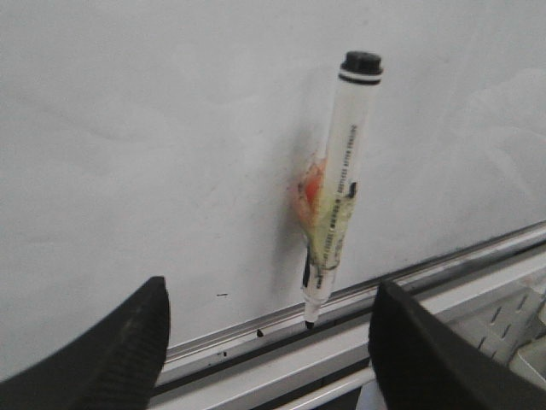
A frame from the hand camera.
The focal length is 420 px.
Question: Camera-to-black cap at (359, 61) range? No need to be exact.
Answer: 0.15 m

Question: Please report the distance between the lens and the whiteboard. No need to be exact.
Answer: 0.15 m

